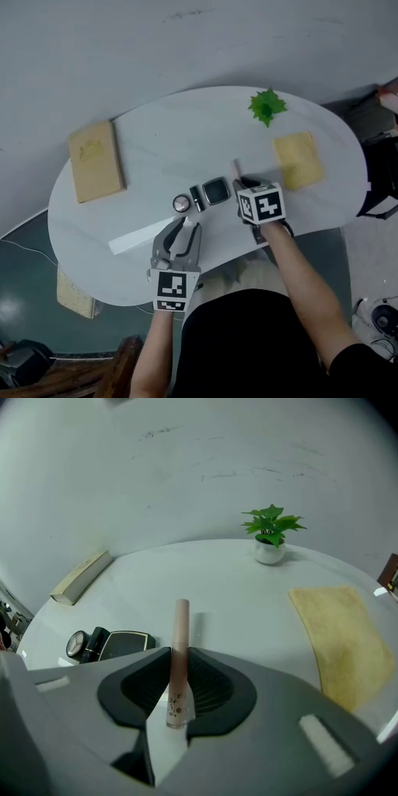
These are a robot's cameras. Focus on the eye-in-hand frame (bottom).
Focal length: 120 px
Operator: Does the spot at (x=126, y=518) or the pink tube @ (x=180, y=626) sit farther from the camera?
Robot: spot at (x=126, y=518)
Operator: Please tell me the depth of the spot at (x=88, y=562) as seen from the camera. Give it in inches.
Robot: 10.7
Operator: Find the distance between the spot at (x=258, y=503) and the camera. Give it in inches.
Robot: 10.2
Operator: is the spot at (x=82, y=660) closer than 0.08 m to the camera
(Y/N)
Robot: N
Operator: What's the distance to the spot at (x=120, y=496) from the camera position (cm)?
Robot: 22.0
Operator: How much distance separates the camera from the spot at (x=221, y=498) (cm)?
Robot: 25.4
